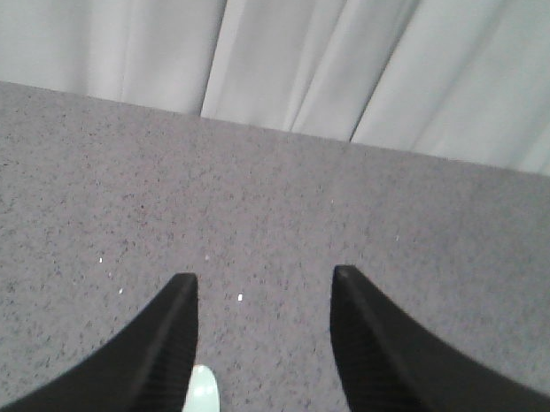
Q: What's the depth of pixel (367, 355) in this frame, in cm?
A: I'd estimate 9.3 cm.
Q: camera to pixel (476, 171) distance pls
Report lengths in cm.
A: Roughly 71.7 cm from the viewpoint.
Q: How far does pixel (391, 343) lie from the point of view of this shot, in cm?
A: Close to 8.3 cm.
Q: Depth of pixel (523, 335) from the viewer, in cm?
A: Around 46.9 cm.
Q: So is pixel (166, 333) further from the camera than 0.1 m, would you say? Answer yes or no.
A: No
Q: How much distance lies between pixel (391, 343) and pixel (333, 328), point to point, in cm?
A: That's roughly 4.0 cm.
